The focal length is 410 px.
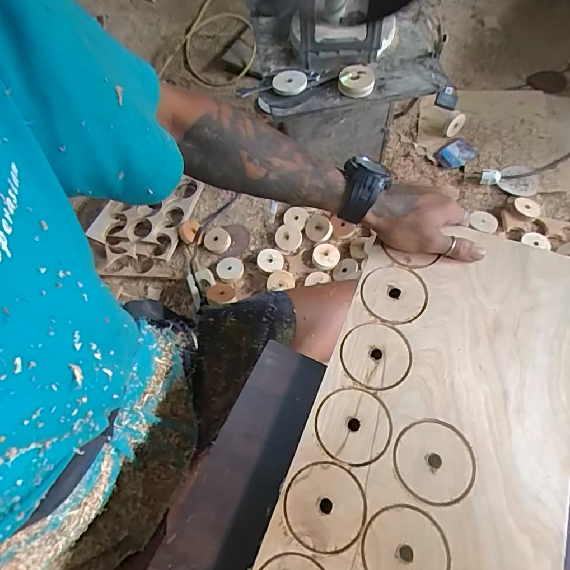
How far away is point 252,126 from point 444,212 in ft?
0.695

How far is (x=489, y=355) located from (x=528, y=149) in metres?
0.962

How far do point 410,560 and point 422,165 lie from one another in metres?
1.026

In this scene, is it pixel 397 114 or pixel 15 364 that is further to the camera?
pixel 397 114

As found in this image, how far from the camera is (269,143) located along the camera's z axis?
39.1 centimetres

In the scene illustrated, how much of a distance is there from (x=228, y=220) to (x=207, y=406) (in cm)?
65.3

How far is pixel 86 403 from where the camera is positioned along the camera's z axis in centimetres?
25.4

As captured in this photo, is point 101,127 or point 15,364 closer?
point 15,364

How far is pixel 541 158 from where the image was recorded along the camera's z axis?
1092mm

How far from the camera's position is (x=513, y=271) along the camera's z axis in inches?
16.63

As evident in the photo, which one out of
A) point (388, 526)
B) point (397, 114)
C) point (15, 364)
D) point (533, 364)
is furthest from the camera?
point (397, 114)

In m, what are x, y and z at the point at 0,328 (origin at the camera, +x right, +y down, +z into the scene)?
(-0.133, 0.021, 0.191)

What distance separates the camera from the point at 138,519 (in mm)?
414

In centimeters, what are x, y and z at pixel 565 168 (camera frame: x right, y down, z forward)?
(74.0, -30.7, 107.3)

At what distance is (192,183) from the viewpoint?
1.130 m

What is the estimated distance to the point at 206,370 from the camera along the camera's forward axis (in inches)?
20.28

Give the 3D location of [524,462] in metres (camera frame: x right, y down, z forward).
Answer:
(0.200, 0.149, 0.340)

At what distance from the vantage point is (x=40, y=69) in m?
0.203

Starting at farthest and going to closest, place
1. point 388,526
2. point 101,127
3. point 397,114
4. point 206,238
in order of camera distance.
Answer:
1. point 397,114
2. point 206,238
3. point 388,526
4. point 101,127

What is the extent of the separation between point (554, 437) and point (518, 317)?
111 mm

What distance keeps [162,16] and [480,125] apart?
1315 mm

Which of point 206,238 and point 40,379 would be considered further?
point 206,238

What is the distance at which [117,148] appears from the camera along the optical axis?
25.6cm
